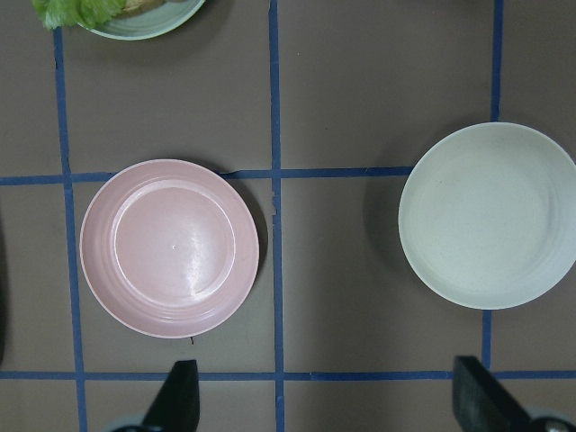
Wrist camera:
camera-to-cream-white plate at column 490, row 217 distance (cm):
46.6
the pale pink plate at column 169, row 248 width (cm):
20.2
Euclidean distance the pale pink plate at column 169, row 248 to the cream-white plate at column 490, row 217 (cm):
36.7
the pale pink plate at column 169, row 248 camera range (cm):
48.8
